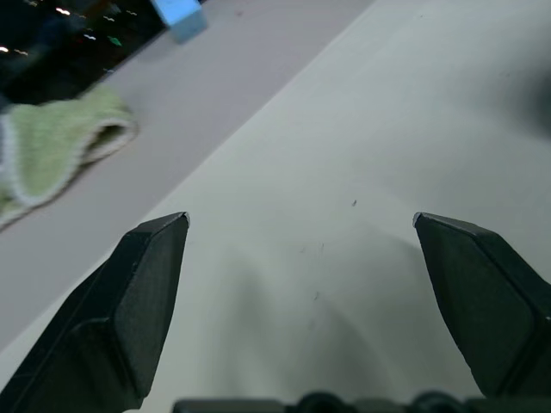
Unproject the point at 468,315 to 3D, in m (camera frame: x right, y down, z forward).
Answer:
(0.046, 0.025, 0.077)

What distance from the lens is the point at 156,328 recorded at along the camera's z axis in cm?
7.6

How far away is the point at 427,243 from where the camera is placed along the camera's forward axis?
0.10 metres

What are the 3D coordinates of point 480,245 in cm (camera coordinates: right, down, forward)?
(4.6, 0.8, 7.4)

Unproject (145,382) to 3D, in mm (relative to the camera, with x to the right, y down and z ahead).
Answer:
(-27, 37, 70)

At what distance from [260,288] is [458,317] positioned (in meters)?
0.09

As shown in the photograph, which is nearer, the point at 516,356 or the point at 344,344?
the point at 516,356

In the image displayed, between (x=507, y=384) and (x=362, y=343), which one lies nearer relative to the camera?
(x=507, y=384)

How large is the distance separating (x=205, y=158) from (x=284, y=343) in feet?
0.56

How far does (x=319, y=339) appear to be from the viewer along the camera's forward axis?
0.13m

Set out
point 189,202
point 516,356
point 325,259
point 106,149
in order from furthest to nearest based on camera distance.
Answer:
point 106,149, point 189,202, point 325,259, point 516,356

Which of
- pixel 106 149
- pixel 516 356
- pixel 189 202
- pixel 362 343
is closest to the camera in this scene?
pixel 516 356

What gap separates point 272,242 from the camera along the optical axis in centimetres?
17.0

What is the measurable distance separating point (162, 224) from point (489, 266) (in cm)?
7.5

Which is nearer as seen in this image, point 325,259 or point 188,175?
point 325,259

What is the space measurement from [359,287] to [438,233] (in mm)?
48

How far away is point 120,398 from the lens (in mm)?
66

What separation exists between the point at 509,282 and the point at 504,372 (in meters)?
0.02

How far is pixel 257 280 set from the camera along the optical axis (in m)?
0.16

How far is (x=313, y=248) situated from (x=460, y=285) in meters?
0.08

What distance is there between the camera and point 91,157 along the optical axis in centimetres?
32.7

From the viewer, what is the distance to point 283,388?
0.12m

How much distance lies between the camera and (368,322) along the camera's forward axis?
0.12 metres
